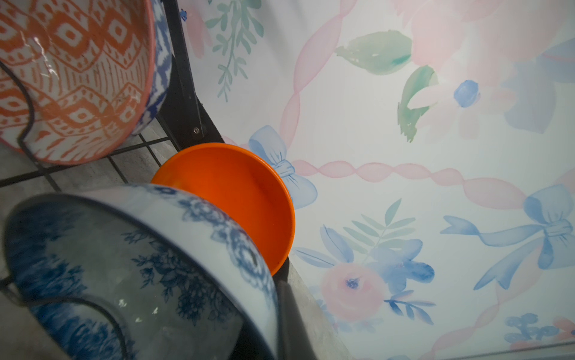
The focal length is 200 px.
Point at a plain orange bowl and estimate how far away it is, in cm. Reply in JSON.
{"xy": [218, 171], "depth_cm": 15.7}
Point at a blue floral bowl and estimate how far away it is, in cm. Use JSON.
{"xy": [176, 291], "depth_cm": 12.7}
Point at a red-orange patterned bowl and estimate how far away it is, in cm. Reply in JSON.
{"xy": [76, 48], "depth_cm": 13.0}
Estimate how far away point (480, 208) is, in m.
0.302
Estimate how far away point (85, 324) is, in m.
0.105
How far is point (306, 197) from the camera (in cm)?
33.8
